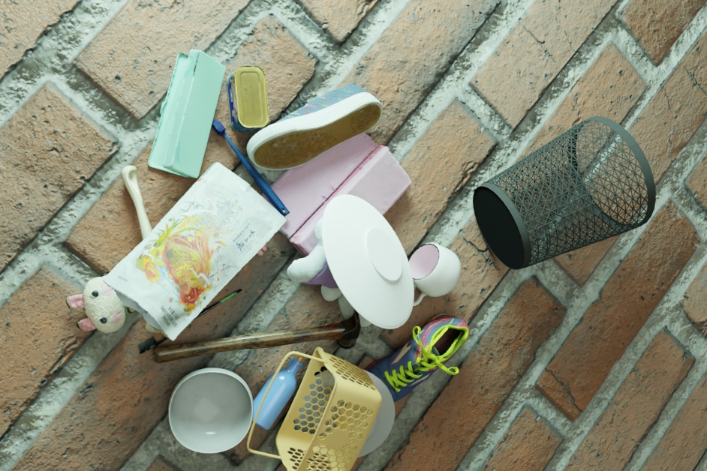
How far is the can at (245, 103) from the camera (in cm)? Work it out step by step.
Opposite edges: (244, 65), (251, 132)
True span parallel to the image plane: about 10.6 cm
Span in the image = sqrt((251 - 244)^2 + (132 - 65)^2) = 67 px
Focal length: about 690 px
Depth = focal length * true span / span in the image = 690 * 10.6 / 67 = 109.2 cm
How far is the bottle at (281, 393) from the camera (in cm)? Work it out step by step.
Opposite edges: (300, 360), (256, 425)
True span parallel to the image plane: about 13.0 cm
Span in the image = sqrt((300 - 256)^2 + (425 - 360)^2) = 78 px
Depth = focal length * true span / span in the image = 690 * 13.0 / 78 = 115.0 cm
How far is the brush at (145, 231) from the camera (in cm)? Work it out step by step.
Opposite edges: (129, 164), (158, 332)
True span parallel to the image plane: about 26.2 cm
Span in the image = sqrt((158 - 129)^2 + (332 - 164)^2) = 170 px
Depth = focal length * true span / span in the image = 690 * 26.2 / 170 = 106.3 cm
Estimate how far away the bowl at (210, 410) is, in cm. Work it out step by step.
Opposite edges: (210, 367), (210, 453)
True span parallel to the image plane: about 13.7 cm
Span in the image = 453 - 367 = 86 px
Depth = focal length * true span / span in the image = 690 * 13.7 / 86 = 109.9 cm
